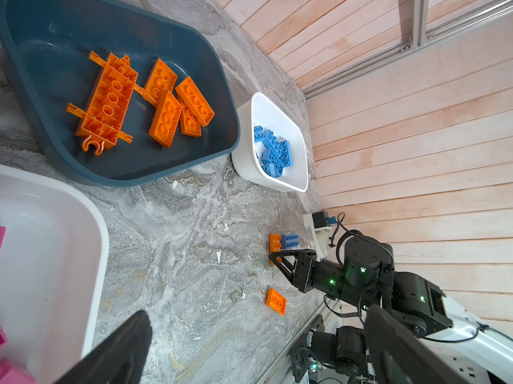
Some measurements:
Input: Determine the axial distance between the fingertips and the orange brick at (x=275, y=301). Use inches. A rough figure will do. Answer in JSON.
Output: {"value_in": 10}
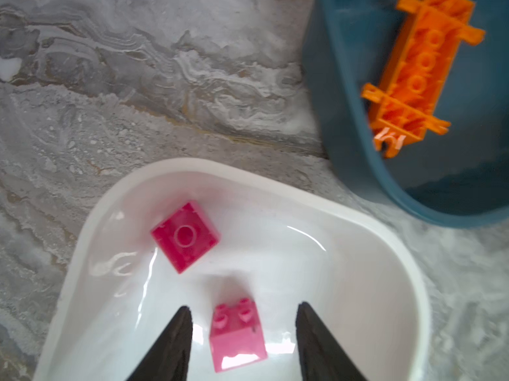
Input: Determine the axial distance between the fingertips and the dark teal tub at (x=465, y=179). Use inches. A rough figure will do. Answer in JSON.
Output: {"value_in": 3}
